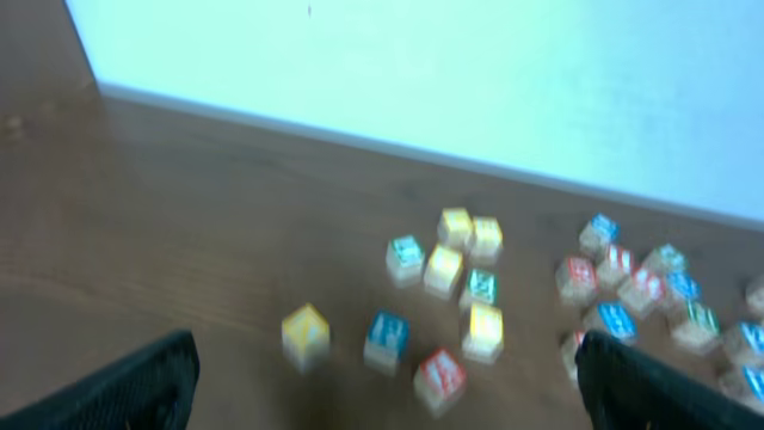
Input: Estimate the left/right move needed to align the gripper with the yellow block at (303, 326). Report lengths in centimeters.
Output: 7 centimeters to the left
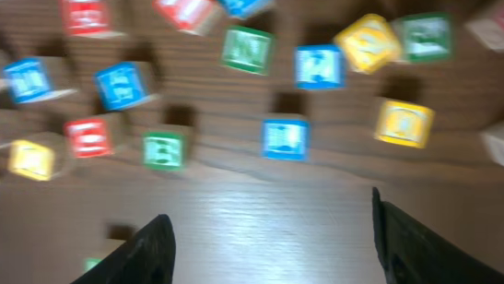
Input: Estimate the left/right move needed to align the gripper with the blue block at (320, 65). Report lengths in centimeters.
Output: 4 centimeters to the right
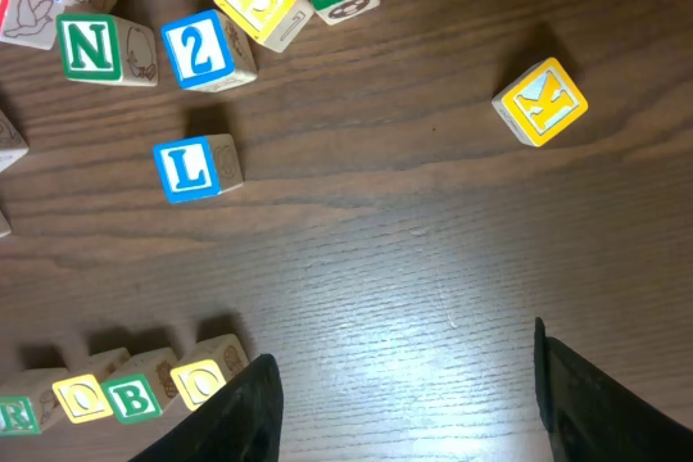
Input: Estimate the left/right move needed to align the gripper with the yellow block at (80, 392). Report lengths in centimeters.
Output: 19 centimeters to the left
